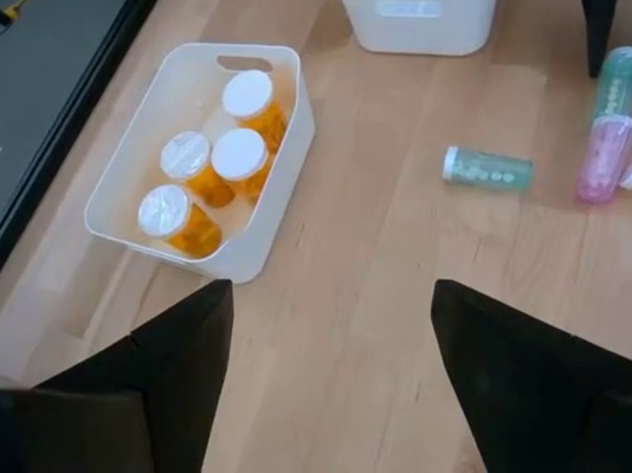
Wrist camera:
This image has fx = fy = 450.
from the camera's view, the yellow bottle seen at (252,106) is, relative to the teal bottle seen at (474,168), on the left.
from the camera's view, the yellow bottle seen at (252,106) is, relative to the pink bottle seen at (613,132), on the left.
